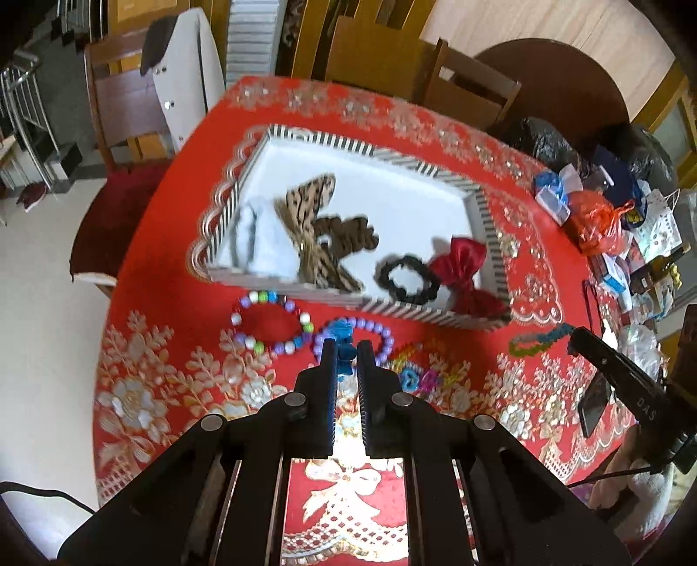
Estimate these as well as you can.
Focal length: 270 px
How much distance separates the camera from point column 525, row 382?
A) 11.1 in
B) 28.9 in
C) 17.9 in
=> A
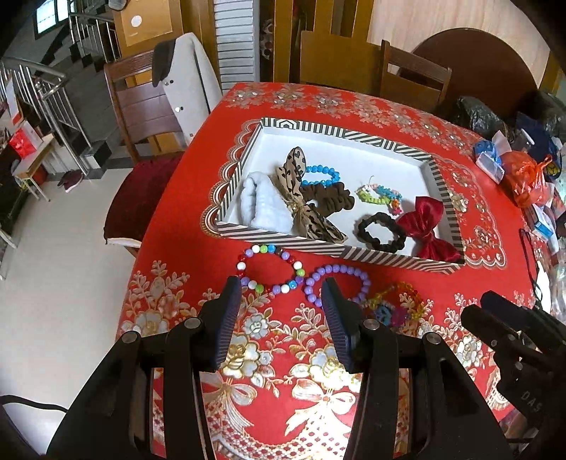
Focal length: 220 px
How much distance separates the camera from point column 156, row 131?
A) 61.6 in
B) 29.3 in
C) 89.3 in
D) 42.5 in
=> B
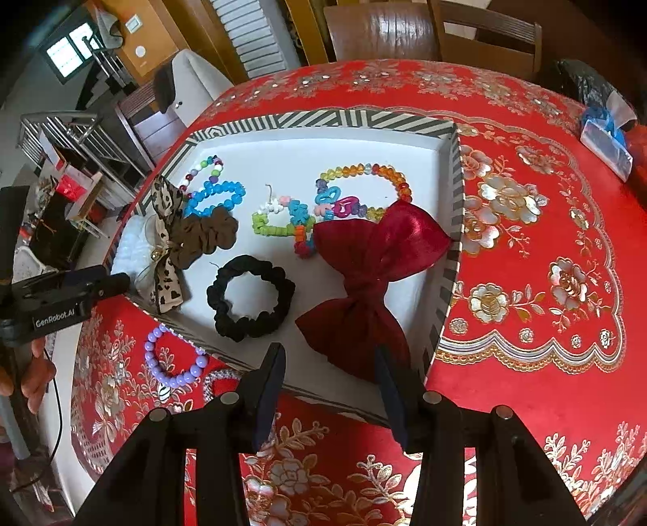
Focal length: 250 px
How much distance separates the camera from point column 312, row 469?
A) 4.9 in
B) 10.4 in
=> A
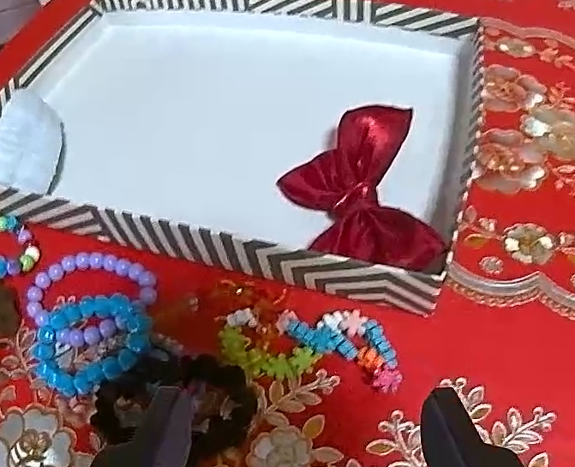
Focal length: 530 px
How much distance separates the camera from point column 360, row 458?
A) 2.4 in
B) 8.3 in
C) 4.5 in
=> B
